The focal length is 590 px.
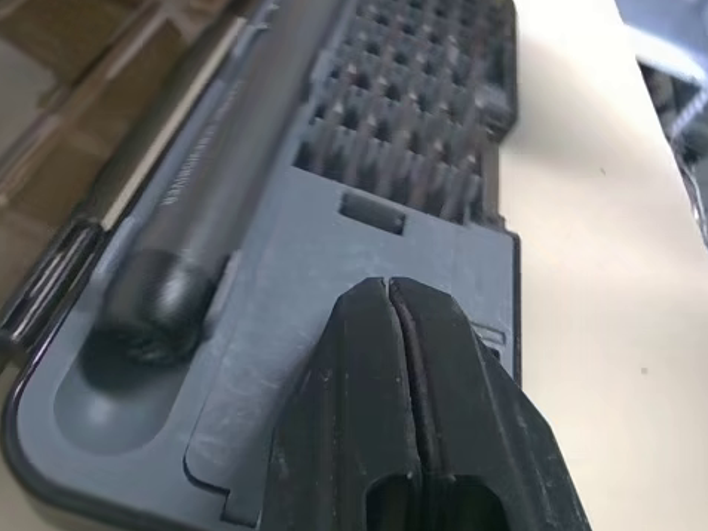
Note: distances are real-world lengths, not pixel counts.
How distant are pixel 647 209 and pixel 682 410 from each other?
0.07 metres

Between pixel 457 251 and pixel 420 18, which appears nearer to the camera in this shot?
pixel 457 251

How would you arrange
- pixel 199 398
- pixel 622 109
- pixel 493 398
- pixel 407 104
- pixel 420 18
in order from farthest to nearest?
pixel 622 109 > pixel 420 18 > pixel 407 104 > pixel 199 398 > pixel 493 398

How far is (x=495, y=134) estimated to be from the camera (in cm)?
17.5

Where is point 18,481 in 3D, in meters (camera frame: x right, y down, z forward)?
(-0.048, 0.031, 0.081)

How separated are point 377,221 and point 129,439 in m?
0.06

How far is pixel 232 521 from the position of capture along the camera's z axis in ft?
0.27

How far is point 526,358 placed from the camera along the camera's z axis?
0.13m

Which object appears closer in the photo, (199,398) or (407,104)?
(199,398)

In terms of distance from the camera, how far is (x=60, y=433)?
0.271ft

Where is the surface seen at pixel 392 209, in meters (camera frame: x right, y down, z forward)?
(0.008, -0.012, 0.126)

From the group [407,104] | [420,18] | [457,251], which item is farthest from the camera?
[420,18]

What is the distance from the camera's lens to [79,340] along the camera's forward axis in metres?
0.09

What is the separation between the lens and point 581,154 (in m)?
0.19

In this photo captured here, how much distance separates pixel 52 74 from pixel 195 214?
0.235ft

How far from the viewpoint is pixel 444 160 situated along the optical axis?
0.469 feet

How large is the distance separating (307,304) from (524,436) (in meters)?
0.05

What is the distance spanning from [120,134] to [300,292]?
6.6 cm

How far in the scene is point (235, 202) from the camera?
0.356ft

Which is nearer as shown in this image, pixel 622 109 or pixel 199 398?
pixel 199 398

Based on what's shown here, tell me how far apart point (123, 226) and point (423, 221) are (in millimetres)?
61

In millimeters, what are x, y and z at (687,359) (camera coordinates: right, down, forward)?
(85, 24, 151)

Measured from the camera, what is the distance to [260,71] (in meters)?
0.14
